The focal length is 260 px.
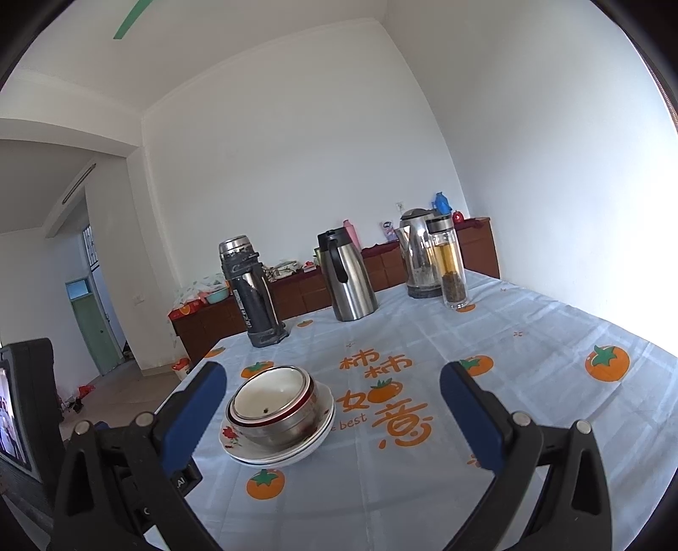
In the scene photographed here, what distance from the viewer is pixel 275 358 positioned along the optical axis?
25.17 inches

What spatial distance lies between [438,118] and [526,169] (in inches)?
54.85

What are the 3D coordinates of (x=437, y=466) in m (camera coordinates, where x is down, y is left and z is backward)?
(0.185, -0.112, -0.210)

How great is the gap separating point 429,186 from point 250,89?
2.493 meters

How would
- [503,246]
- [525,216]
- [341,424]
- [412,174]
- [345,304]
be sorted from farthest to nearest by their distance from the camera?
[412,174]
[503,246]
[525,216]
[345,304]
[341,424]

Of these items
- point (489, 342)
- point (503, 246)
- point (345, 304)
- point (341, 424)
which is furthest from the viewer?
point (503, 246)

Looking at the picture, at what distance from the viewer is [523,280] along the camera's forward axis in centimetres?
193.7

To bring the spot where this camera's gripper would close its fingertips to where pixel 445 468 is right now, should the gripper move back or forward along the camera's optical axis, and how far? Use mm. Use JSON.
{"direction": "forward", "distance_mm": 74}

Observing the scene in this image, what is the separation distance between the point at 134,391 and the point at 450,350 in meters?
4.061

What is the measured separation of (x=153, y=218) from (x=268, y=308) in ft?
10.286

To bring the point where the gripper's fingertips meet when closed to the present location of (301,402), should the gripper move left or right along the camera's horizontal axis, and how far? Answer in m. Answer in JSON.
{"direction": "left", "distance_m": 0.037}

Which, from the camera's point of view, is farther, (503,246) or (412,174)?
(412,174)

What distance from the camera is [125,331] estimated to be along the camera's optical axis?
3180 mm

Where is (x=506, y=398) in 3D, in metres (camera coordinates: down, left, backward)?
(0.139, -0.223, -0.256)

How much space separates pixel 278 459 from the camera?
0.814 ft

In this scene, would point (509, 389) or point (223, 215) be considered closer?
point (509, 389)

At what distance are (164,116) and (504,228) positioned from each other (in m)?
4.444

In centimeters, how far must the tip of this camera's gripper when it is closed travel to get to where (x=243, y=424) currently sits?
21.3

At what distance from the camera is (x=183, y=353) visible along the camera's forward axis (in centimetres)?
297.8

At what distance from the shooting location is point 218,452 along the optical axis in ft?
1.071

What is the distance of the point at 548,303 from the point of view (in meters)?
0.404

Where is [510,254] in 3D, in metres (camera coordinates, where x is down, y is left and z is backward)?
(-0.345, -1.720, -2.047)

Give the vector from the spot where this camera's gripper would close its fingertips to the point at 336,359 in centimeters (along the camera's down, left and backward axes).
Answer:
(11.0, -0.9, -40.6)

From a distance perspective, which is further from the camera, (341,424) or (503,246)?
(503,246)

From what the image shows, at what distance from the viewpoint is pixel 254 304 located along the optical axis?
73.2cm

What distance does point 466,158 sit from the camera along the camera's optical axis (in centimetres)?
220.6

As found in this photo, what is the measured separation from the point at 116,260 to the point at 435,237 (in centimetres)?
425.9
